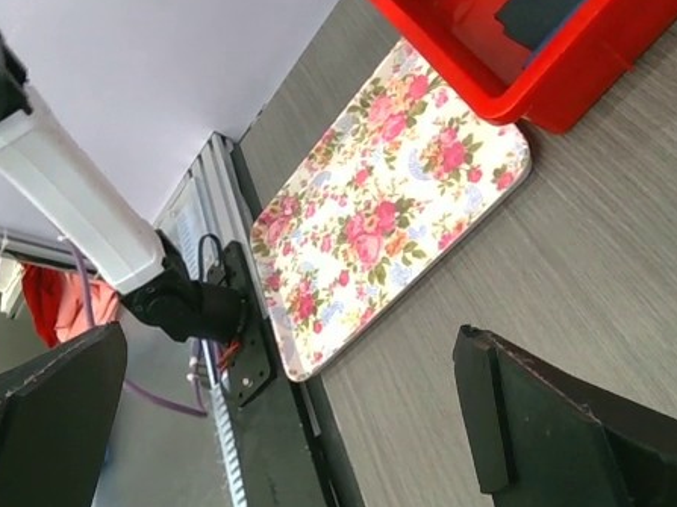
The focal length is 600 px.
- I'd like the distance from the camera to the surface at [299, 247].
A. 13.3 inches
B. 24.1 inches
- B. 24.1 inches
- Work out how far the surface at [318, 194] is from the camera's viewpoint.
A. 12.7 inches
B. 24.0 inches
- B. 24.0 inches
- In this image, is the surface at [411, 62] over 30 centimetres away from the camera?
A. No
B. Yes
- B. Yes
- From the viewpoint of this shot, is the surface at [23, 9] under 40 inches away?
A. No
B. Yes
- B. Yes
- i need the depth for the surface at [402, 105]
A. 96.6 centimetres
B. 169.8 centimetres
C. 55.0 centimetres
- C. 55.0 centimetres
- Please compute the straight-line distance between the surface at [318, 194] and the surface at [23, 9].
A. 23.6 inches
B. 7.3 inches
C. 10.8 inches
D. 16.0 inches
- D. 16.0 inches
